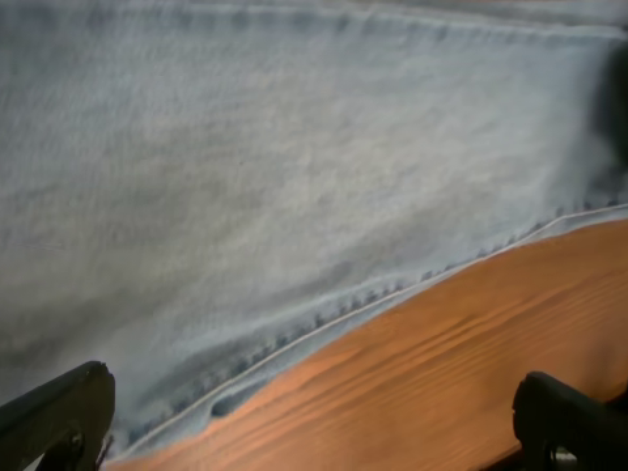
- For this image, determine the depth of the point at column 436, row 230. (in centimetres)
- 29.7 cm
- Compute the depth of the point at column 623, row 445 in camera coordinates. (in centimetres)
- 6.3 cm
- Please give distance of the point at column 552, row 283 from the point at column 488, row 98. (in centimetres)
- 20.6 cm
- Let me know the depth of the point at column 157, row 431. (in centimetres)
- 22.3 cm
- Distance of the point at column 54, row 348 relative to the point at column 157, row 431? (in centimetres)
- 6.8 cm
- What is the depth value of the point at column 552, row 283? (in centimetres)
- 39.3 cm
